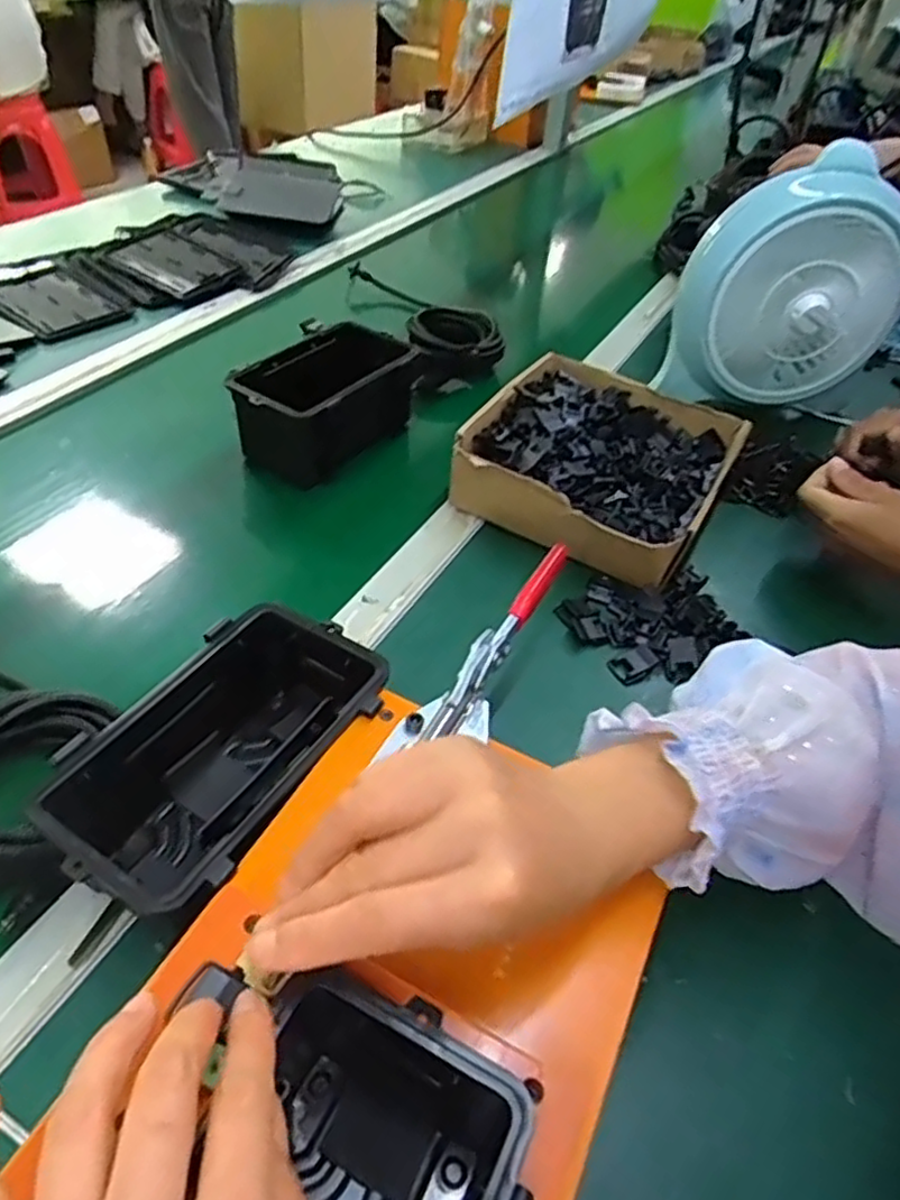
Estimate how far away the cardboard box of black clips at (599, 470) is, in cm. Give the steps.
Edge pixels: (476, 412), (711, 512)
True size ≈ 23.3 cm
Size in the image = √((711 − 476)² + (512 − 412)²) = 255 px
Focal length ≈ 750 px
Distance from the camera = focal length × true size ÷ size in the image = 750 × 23.3 ÷ 255 = 68.5 cm
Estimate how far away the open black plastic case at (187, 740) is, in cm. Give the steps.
Edge pixels: (320, 623), (96, 887)
True size ≈ 19.1 cm
Size in the image = √((320 − 96)² + (887 − 623)²) = 346 px
Distance from the camera = focal length × true size ÷ size in the image = 750 × 19.1 ÷ 346 = 41.4 cm
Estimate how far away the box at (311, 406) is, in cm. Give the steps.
Edge pixels: (240, 445), (419, 356)
True size ≈ 19.0 cm
Size in the image = √((419 − 240)² + (445 − 356)²) = 200 px
Distance from the camera = focal length × true size ÷ size in the image = 750 × 19.0 ÷ 200 = 71.2 cm
